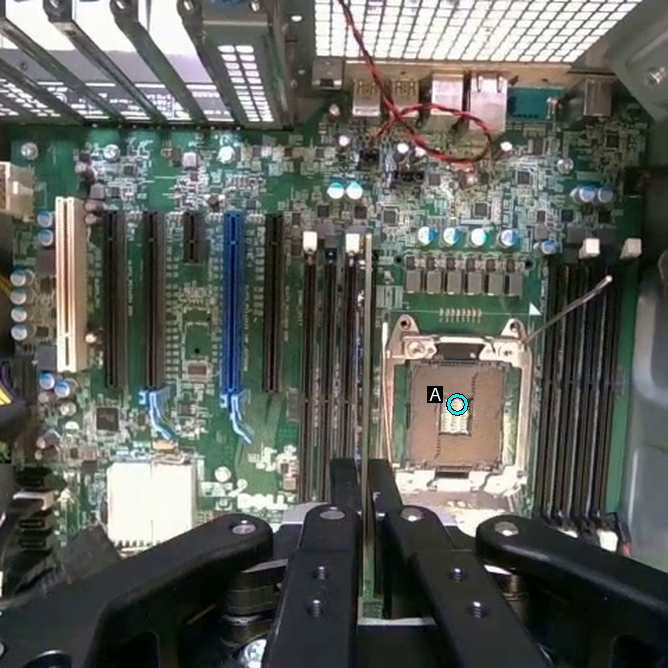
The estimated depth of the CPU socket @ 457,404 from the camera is 28.4 cm.
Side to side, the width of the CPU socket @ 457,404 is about 7.7 cm.
